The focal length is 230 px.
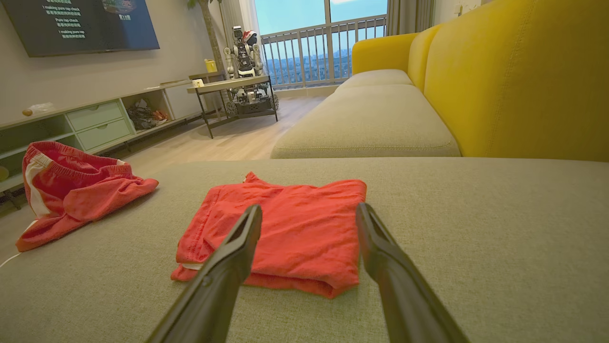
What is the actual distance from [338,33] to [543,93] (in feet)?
12.632

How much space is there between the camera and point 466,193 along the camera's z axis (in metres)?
0.317

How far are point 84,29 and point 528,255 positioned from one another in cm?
309.5

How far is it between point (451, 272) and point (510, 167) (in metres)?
0.282

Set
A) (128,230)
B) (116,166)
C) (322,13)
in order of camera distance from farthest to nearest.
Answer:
(322,13)
(116,166)
(128,230)

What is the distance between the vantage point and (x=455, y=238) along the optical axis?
9.88 inches

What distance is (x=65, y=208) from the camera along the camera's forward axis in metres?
0.383

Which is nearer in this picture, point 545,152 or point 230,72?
point 545,152

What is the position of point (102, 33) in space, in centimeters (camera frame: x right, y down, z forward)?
(-186.7, -145.0, 205.1)

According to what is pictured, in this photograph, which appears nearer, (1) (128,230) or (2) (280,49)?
(1) (128,230)

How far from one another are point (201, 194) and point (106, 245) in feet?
0.507

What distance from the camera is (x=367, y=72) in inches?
97.00

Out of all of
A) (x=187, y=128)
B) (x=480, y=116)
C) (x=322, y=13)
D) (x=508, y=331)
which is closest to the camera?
(x=508, y=331)

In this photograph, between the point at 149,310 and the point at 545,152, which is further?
the point at 545,152

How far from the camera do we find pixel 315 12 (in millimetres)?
3558

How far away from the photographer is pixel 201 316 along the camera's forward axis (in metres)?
0.060

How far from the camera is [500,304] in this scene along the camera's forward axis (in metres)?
0.189

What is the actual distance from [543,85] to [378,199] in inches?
17.74

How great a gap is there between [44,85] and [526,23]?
2865 millimetres

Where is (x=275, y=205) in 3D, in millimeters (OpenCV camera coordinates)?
(-36, 17, 287)

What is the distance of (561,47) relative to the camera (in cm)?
40.7

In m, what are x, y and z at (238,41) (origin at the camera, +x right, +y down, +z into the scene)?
(-0.789, -1.769, 2.736)

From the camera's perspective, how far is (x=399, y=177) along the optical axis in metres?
0.378
